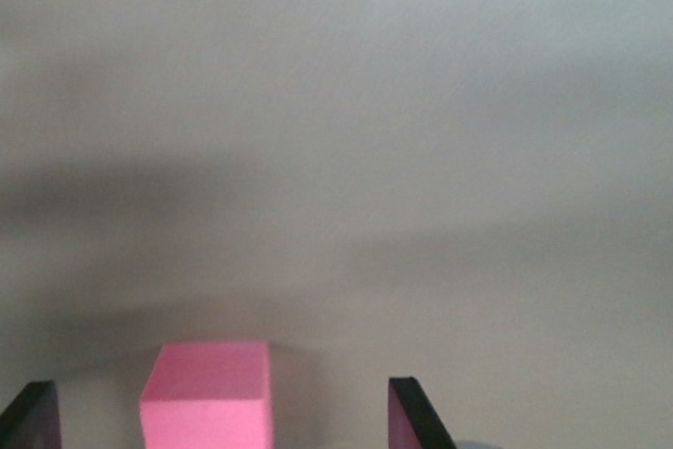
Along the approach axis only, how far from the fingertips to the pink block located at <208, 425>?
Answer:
Around 73 mm to go.
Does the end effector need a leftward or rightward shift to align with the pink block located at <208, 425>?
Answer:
Hmm, left.
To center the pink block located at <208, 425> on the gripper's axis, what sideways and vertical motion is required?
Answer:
Move 12 mm to the left and 54 mm down.
